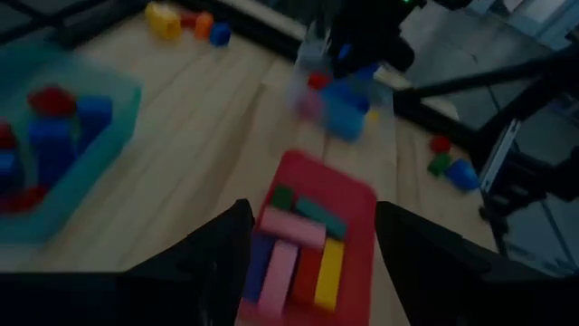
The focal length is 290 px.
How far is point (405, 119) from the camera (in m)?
0.637
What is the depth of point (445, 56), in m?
3.508
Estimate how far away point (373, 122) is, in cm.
51.0
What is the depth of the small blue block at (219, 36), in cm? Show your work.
Real size ≈ 4.0 cm
Edge pixels: (219, 23), (219, 46)
Apparent size = 46 - 23 = 23 px
Distance = focal length × real size / apparent size = 290 × 4.0 / 23 = 50.4 cm
